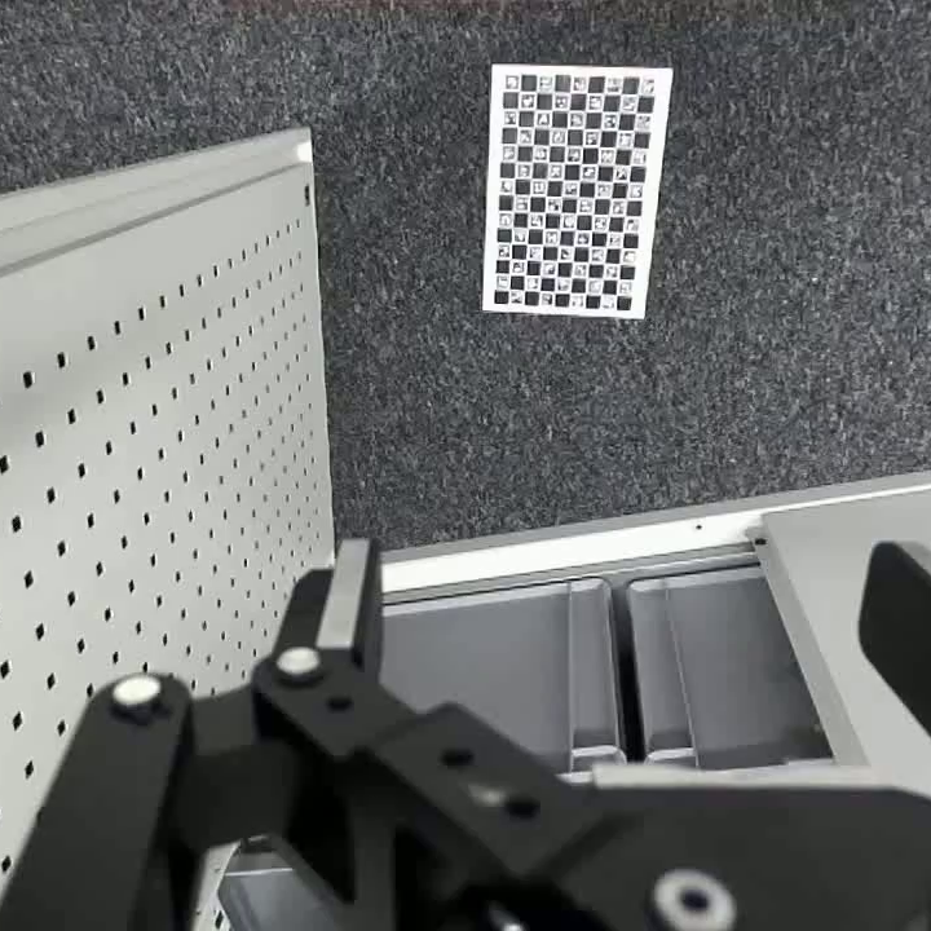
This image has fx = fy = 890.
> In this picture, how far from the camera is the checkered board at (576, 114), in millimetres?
approximately 1083 millimetres
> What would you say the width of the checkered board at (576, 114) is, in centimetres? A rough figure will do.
approximately 21 centimetres
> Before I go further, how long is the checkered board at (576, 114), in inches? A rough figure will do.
approximately 12 inches
